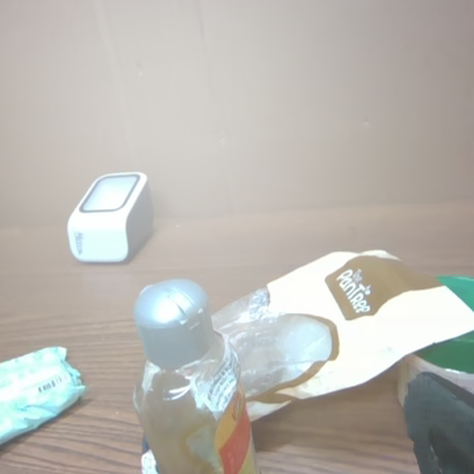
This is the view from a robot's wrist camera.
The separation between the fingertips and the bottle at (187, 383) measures 0.085 m.
